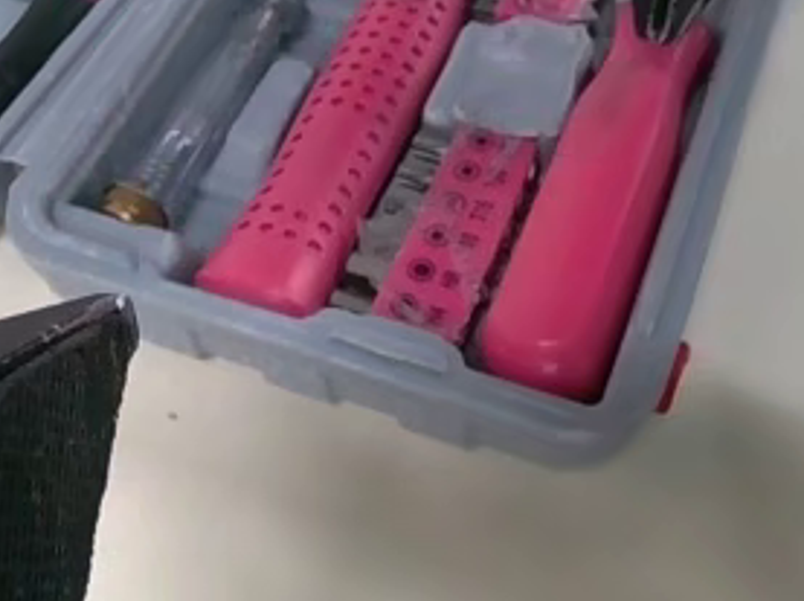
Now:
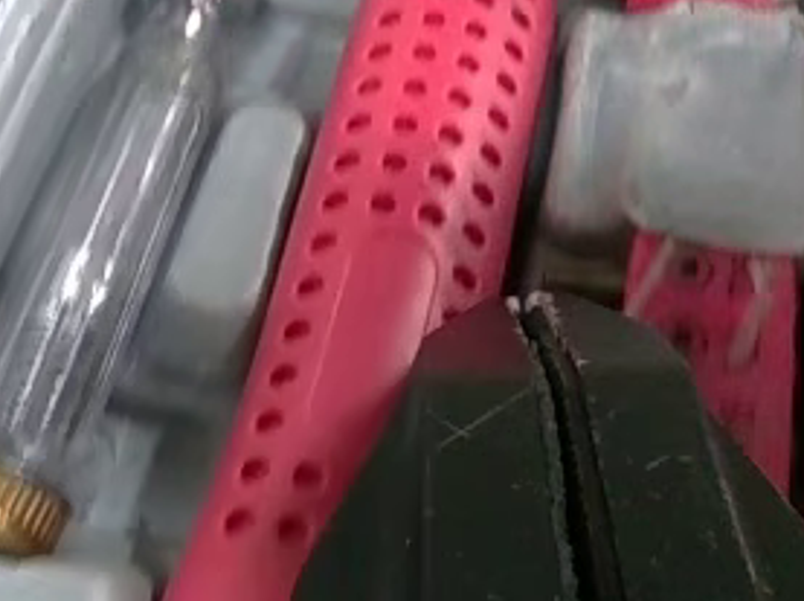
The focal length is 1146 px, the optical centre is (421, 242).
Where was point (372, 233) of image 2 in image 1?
[328, 115]
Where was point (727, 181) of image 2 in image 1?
[511, 102]
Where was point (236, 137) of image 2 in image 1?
[274, 72]
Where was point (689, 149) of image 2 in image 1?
[496, 86]
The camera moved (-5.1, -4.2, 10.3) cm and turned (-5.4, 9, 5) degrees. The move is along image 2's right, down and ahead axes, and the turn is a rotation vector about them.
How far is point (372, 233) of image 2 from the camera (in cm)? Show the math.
In image 1: (328, 115)
Lens distortion: small
Corrected for the turn = (328, 115) rotated by (5.4, -9, -5) degrees = (124, 16)
Shift in x = 124 − 372 = -248 px
Pixels from centre = 124 − 421 = -297 px
Depth = (focal length × move right − pixels from centre × move ahead) / shift = (1146 × (-5.1) − (-297) × 10.3) / (-248) = (-5844.6 − (-3059.1)) / (-248) = -2785.5 / (-248) = 11.2 cm
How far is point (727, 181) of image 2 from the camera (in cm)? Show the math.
In image 1: (511, 102)
Lens distortion: small
Corrected for the turn = (511, 102) rotated by (5.4, -9, -5) degrees = (313, -9)
Shift in x = 313 − 727 = -414 px
Pixels from centre = 313 − 421 = -108 px
Depth = (focal length × move right − pixels from centre × move ahead) / shift = (1146 × (-5.1) − (-108) × 10.3) / (-414) = (-5844.6 − (-1112.4)) / (-414) = -4732.2 / (-414) = 11.4 cm
